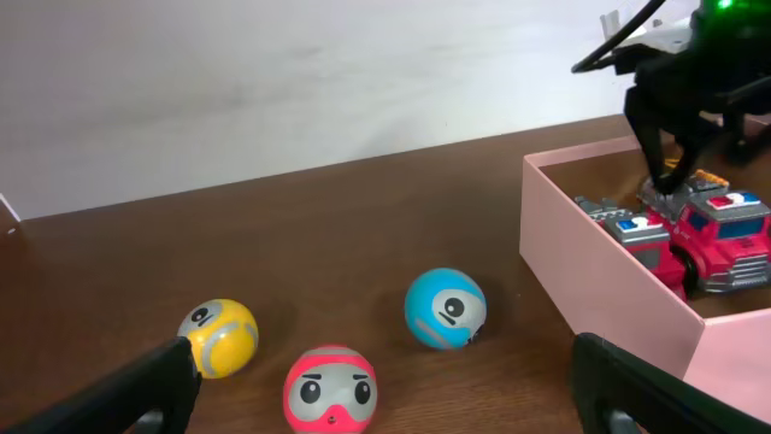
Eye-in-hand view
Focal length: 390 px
hand lateral shift for the yellow ball @ column 218, row 327 = 119 millimetres left
left or right from the fingertips to the box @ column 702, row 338 = right
the yellow ball @ column 218, row 327 distance along gripper axis = 143 millimetres
required lateral move for the blue ball @ column 446, row 305 = right
